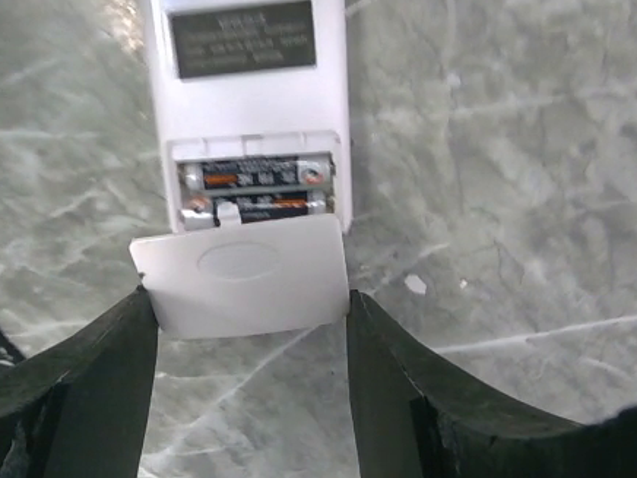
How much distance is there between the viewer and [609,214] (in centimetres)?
18.5

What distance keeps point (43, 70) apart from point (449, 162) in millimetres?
127

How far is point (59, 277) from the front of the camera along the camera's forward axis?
190 millimetres

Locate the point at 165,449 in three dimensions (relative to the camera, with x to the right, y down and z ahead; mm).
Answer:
(-58, 80, 215)

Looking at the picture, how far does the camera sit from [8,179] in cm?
17.9

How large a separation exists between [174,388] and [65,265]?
0.059 metres

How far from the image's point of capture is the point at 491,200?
18.3cm

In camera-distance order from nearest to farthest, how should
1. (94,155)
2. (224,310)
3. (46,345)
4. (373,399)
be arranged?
(373,399)
(224,310)
(94,155)
(46,345)

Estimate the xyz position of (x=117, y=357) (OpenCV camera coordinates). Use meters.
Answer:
(-0.038, 0.023, 0.107)

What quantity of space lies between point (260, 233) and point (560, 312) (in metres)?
0.114

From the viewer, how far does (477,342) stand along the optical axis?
0.200 meters

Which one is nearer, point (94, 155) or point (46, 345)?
point (94, 155)

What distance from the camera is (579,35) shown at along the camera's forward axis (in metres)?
0.167

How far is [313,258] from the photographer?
0.140 meters

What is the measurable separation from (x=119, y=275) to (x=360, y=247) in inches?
3.20

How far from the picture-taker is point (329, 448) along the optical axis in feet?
0.705

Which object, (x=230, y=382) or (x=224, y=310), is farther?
(x=230, y=382)

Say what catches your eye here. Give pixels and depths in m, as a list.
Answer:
- battery cover (247, 263): 0.139 m
